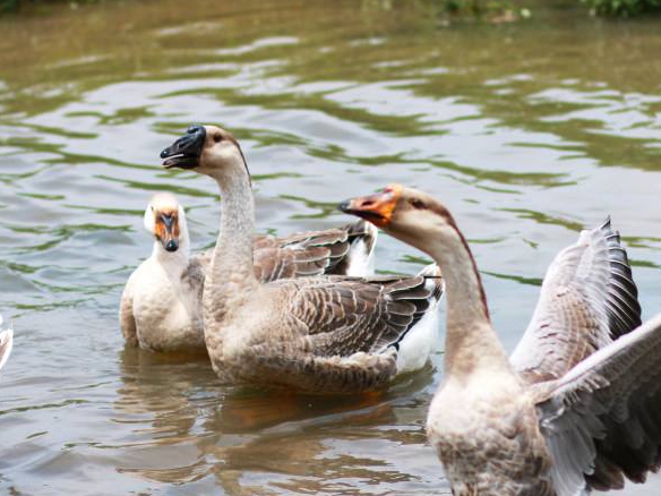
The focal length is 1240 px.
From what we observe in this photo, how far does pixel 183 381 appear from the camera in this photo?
7.05 meters

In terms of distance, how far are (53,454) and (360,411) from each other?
1603mm

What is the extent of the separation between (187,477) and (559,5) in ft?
28.7

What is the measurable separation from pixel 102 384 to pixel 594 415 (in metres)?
3.31

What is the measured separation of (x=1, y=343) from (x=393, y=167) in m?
3.93

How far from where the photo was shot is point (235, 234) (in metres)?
6.75

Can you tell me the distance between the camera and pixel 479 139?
9876 millimetres

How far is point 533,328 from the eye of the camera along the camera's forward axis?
210 inches

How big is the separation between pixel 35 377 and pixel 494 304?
268 cm

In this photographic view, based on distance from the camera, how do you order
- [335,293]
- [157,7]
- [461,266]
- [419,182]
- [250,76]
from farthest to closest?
[157,7], [250,76], [419,182], [335,293], [461,266]

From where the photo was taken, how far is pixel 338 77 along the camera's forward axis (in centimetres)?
1146

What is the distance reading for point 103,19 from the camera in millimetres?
13708

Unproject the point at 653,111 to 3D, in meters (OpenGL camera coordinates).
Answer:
(2.66, 1.12, -10.13)

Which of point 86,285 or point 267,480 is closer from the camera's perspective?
point 267,480

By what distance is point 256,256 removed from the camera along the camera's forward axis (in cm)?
748

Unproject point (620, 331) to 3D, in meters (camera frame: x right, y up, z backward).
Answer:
(1.32, -0.38, -5.59)

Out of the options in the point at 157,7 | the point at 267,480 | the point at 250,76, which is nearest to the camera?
the point at 267,480

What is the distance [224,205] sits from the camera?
6.77 metres

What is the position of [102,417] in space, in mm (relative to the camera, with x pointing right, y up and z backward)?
(-1169, -869, -6477)

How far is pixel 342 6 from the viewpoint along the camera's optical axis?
13.7m

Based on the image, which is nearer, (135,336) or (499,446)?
(499,446)

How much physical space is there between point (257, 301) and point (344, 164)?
9.84 ft

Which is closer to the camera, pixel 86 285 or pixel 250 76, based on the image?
pixel 86 285
